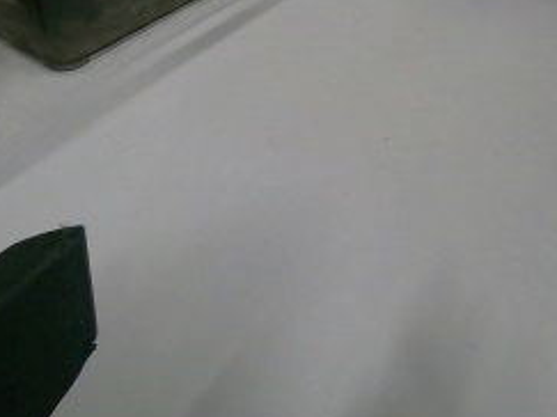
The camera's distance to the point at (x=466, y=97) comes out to 22.9 cm.
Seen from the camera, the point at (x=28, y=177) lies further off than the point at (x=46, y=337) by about 9.6 cm.
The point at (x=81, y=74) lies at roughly 21.1 cm from the camera.
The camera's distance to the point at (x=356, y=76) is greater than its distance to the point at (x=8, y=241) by 7.7 cm.
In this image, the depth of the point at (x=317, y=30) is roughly 25.4 cm.
